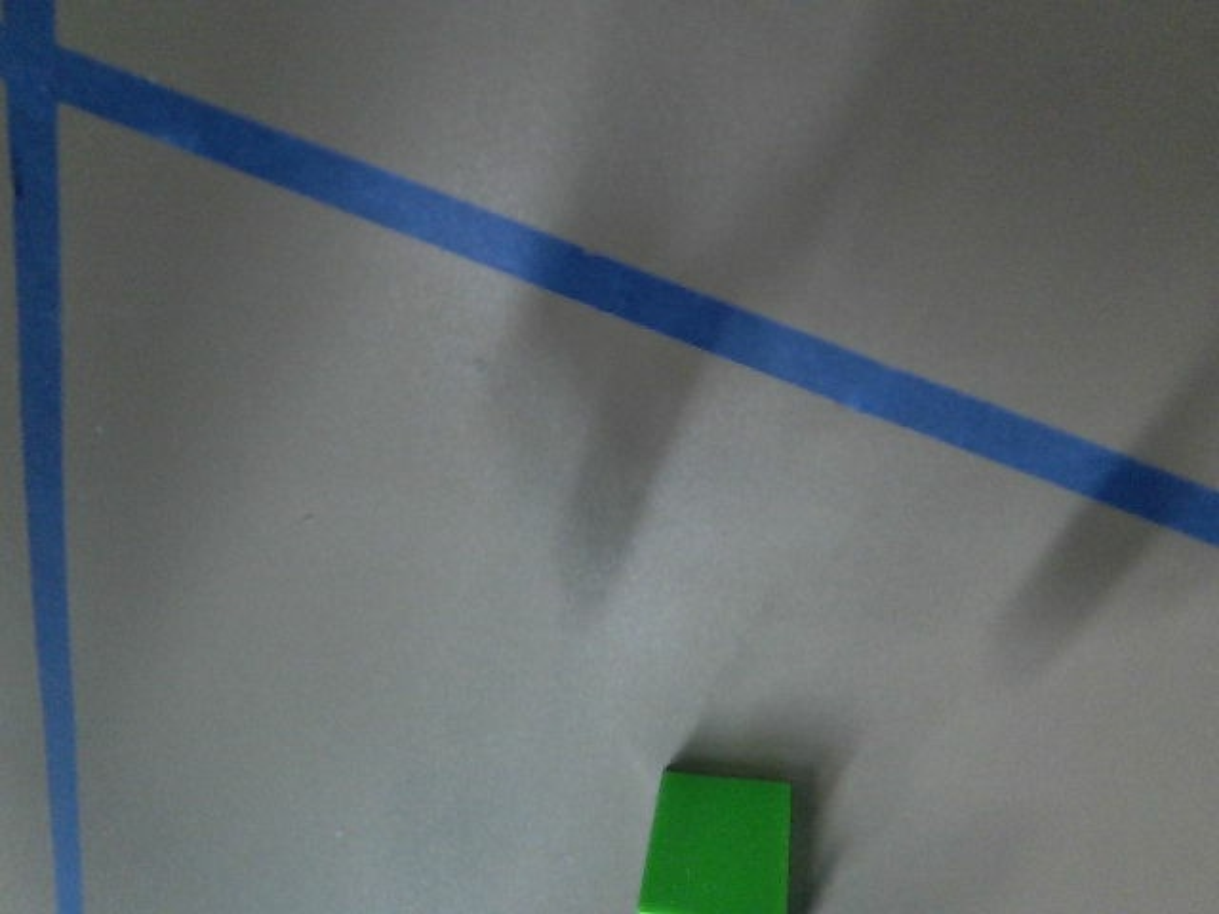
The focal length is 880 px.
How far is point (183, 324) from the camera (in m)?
0.19
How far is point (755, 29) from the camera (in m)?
0.14
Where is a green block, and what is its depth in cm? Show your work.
Position in the image: (720, 844)
Endpoints: (652, 841), (789, 846)
Apparent size = sqrt((789 - 652)^2 + (846 - 841)^2) = 137 px
Physical size: about 3.2 cm
Distance from the camera = focal length * physical size / apparent size = 880 * 3.2 / 137 = 20.6 cm
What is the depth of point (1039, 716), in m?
0.20
